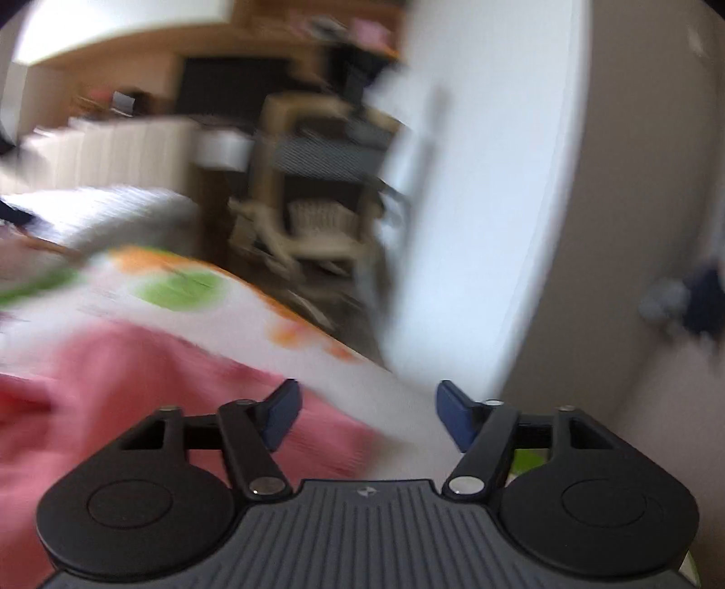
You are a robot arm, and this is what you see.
Question: Is point (256, 318) less than 0.3 m out from the lens?
Answer: no

Question: Please report the distance between the lens and point (300, 105). I need it in meters. Number only.
Answer: 0.814

Question: Point (589, 252) or point (279, 209): which one is nearer the camera?
Answer: point (589, 252)

Question: Point (455, 91) — depth in meters? Number only.
Answer: 0.828

Question: What distance separates point (281, 87) from the camera in meters? Number only.
Answer: 1.518

Question: What's the depth to point (537, 223) in meters? Number only.
Answer: 0.504

Question: In three-dimensional space, how far apart are point (589, 252) and point (256, 318) in meters? Number only.
Answer: 0.541

Question: Point (279, 209) from point (281, 87), distance in meters? Number only.
Answer: 1.054

